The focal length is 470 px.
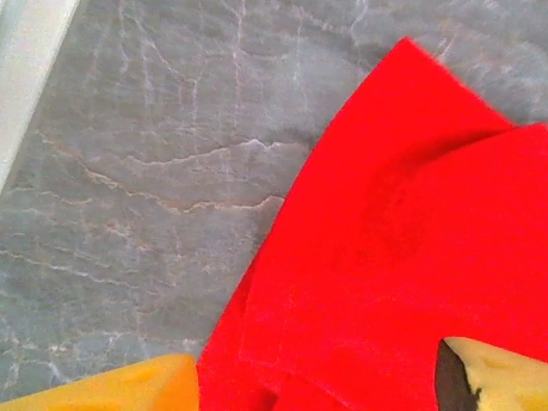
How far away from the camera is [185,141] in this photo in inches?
7.12

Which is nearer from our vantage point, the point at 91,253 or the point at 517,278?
the point at 517,278

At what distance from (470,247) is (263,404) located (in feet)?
0.33

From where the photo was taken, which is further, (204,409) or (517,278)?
(204,409)

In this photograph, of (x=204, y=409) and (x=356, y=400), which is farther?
(x=204, y=409)

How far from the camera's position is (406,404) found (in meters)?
0.17

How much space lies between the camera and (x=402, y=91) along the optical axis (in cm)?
16.1

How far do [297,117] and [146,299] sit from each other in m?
0.09

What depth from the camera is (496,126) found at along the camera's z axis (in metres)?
0.16

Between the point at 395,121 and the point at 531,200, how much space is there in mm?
55

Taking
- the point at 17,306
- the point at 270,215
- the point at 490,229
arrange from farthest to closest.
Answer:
the point at 17,306 → the point at 270,215 → the point at 490,229

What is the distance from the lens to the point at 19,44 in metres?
0.19

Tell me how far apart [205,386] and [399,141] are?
12.0 cm

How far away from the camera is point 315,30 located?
169 mm

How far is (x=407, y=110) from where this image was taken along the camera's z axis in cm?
16.1

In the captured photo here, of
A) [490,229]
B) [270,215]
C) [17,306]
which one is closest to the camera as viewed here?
[490,229]

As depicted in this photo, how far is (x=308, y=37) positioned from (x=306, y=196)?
58 mm

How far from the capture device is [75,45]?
183 mm

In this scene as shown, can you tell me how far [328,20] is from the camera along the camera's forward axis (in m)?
0.17

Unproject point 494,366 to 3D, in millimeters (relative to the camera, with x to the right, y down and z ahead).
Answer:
(38, 27, 78)

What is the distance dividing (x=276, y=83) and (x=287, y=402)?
0.12m

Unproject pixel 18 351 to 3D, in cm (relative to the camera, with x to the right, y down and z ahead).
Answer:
(-10.5, 6.0, 20.2)

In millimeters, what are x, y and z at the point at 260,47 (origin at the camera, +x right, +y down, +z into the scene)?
(-5, -58, 172)
